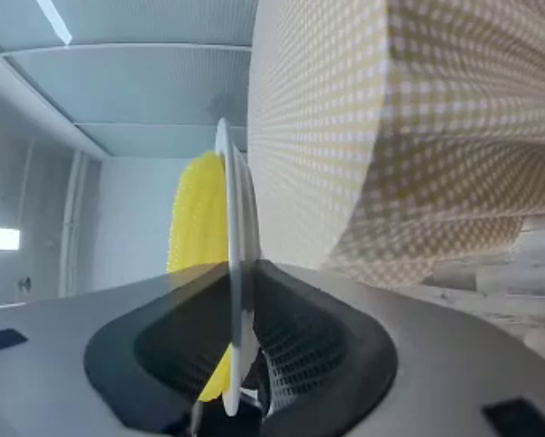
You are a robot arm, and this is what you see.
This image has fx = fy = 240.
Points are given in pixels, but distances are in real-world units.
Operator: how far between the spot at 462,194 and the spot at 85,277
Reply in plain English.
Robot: About 3.657 m, straight-line.
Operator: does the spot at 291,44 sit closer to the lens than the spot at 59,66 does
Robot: yes
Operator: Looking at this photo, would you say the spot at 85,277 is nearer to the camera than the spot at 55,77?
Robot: no
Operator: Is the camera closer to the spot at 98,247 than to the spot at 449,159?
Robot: no
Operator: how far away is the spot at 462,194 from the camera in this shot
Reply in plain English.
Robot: The camera is 0.252 m from the spot at 462,194.
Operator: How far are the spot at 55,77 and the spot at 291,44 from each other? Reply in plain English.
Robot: It comes to 1.712 m.
